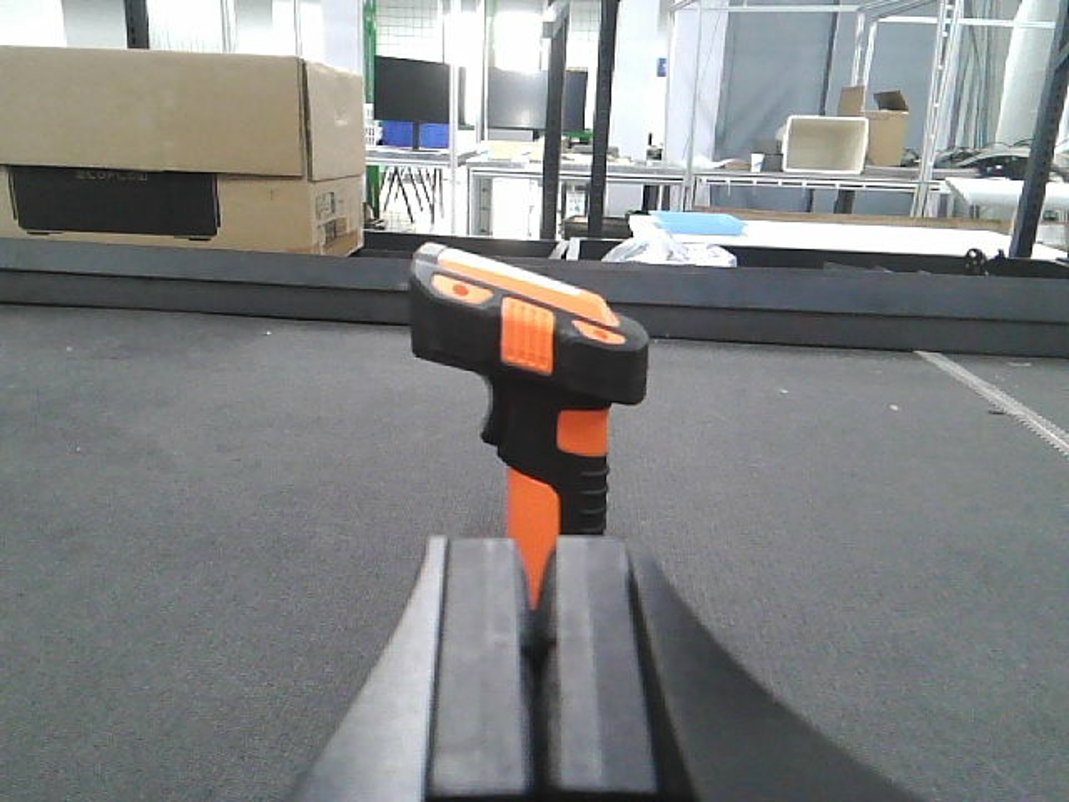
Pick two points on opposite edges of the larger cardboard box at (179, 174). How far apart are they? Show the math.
Physical size ≈ 22.0 cm
Edge pixels: (177, 245), (184, 54)
Size in pixels = √((184 − 177)² + (245 − 54)²) = 191 px
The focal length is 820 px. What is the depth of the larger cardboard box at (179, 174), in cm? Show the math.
Depth = focal length × physical size / size in pixels = 820 × 22.0 / 191 = 94.5 cm
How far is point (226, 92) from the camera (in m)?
0.949
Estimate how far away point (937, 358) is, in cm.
90.6
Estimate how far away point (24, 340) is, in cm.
86.2
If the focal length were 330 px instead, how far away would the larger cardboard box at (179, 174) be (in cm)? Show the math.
Depth = focal length × physical size / size in pixels = 330 × 22.0 / 191 = 38.0 cm
